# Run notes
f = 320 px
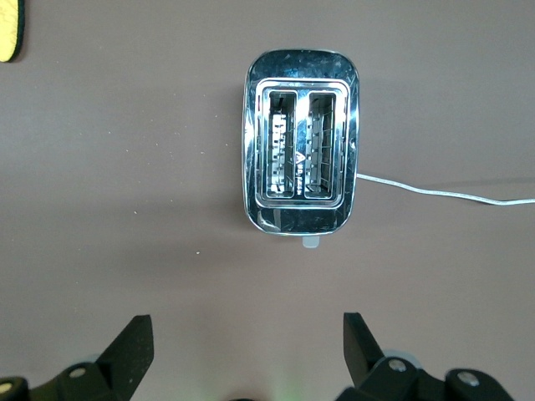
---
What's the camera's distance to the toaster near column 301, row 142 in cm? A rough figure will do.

43 centimetres

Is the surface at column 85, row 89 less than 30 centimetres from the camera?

no

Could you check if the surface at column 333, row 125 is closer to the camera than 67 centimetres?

yes

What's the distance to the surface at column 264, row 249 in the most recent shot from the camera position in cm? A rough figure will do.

64 centimetres

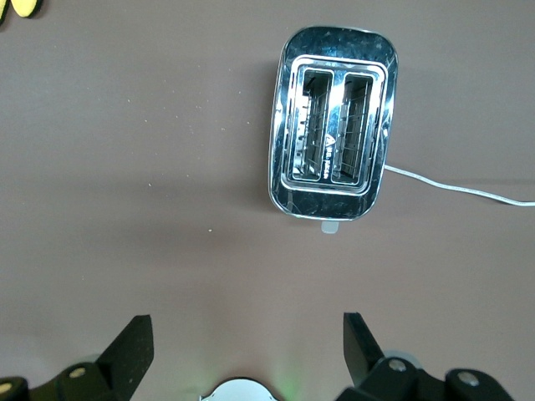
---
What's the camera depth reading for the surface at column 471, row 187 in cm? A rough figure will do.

61 centimetres

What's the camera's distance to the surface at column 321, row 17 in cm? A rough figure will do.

55 centimetres

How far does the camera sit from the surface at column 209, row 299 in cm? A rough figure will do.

66 centimetres

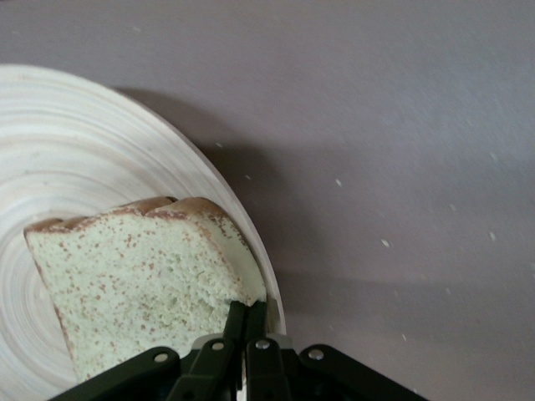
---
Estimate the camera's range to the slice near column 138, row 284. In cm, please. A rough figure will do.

18 centimetres

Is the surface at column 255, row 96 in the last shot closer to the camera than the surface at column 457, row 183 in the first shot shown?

yes

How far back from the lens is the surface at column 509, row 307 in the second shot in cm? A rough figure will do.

66 centimetres

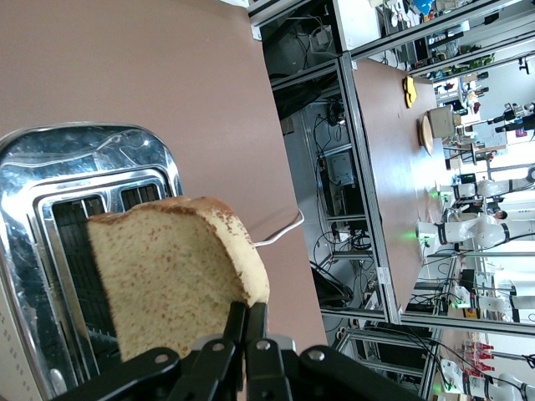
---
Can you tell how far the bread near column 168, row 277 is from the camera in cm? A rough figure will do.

18 centimetres

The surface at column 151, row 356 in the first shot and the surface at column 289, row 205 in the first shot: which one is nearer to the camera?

the surface at column 151, row 356 in the first shot

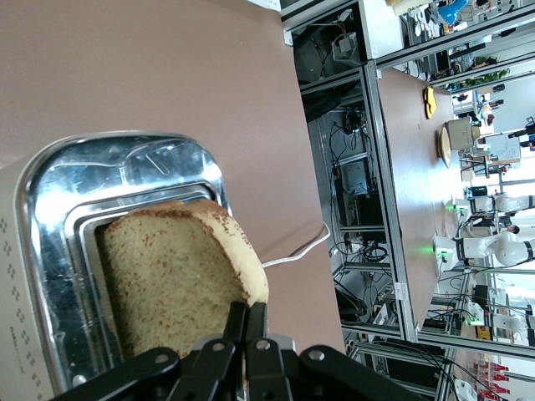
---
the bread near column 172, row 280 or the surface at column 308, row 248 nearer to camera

the bread near column 172, row 280

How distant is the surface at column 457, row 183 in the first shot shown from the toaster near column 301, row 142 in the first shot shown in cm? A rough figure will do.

37 centimetres

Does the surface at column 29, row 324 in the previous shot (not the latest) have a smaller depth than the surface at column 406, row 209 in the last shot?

yes

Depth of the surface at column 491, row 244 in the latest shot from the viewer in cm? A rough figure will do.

171 centimetres

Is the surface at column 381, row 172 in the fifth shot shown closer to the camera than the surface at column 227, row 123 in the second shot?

no

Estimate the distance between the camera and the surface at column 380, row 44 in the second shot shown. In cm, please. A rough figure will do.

40 centimetres

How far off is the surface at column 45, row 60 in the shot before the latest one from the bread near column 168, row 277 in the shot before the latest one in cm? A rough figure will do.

37 centimetres

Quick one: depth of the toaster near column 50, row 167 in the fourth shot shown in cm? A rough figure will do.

22 centimetres

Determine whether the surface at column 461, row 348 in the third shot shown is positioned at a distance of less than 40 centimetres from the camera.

yes

